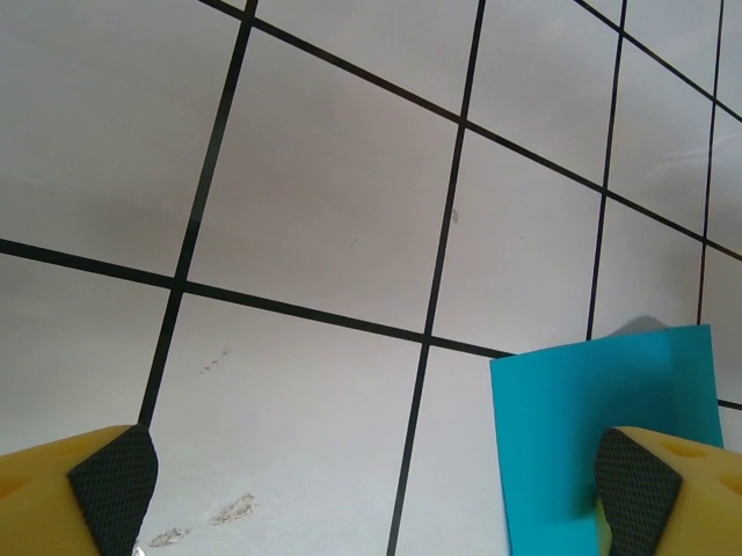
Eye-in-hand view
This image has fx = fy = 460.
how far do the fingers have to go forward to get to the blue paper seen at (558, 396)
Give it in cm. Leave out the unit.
10.9

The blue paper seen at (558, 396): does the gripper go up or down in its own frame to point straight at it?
down

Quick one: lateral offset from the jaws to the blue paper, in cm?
right: 9.2

